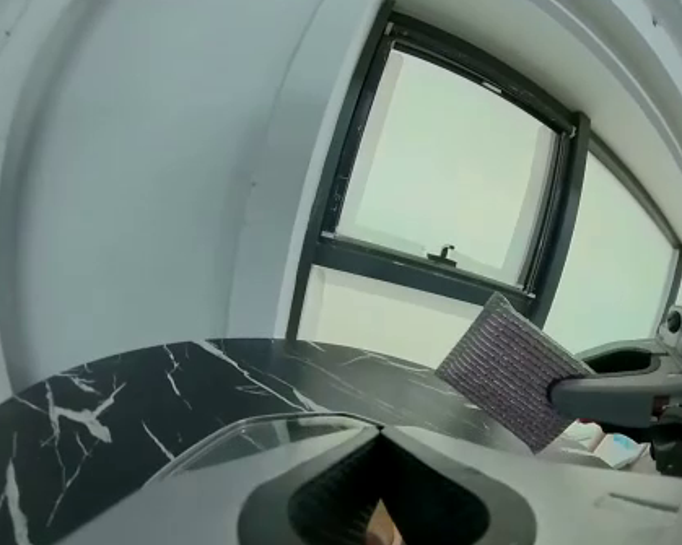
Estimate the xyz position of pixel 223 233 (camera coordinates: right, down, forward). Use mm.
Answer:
(-218, -76, 449)

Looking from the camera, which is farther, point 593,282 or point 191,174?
point 593,282

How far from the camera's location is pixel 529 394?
0.465 feet

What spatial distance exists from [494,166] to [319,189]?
65.9 centimetres

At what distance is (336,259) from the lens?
75.3 cm

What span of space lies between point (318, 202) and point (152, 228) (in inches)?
16.06

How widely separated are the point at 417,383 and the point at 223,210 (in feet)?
1.558

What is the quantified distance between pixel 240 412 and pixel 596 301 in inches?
61.73

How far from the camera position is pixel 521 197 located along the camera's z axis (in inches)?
32.39

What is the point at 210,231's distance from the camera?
0.448 metres

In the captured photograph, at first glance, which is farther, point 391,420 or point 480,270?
point 480,270

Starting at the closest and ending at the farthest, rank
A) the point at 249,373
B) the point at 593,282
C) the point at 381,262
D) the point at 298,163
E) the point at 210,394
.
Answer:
the point at 210,394 → the point at 249,373 → the point at 298,163 → the point at 381,262 → the point at 593,282

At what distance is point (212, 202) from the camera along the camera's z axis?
442 millimetres

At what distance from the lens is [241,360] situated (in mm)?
359

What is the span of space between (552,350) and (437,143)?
0.841 m

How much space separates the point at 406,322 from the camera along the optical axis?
2.777 ft

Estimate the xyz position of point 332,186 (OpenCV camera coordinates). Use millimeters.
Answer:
(-26, -251, 712)

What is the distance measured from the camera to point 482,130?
2.539ft

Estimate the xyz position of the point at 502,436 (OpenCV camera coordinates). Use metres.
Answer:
(0.234, 0.239, 0.262)

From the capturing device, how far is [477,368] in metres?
0.166

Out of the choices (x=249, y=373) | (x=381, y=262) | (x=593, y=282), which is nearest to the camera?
(x=249, y=373)

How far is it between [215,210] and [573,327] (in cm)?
148.5

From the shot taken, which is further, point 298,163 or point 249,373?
point 298,163
